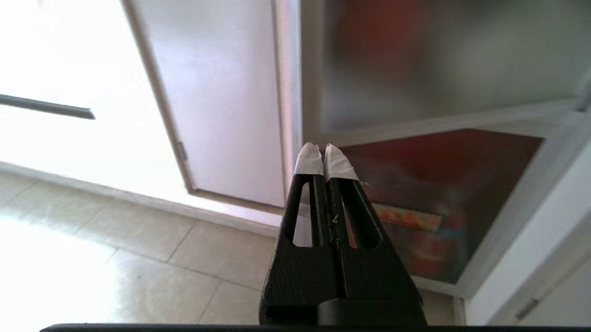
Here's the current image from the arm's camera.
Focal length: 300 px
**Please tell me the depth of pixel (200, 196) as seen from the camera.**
1598 mm

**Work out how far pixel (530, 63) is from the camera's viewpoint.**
548 mm

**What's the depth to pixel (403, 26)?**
446 mm

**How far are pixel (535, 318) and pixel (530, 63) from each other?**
674 mm

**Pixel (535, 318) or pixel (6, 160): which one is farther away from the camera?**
pixel (6, 160)

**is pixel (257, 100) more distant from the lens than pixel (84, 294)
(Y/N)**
N

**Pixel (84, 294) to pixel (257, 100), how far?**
1211 mm

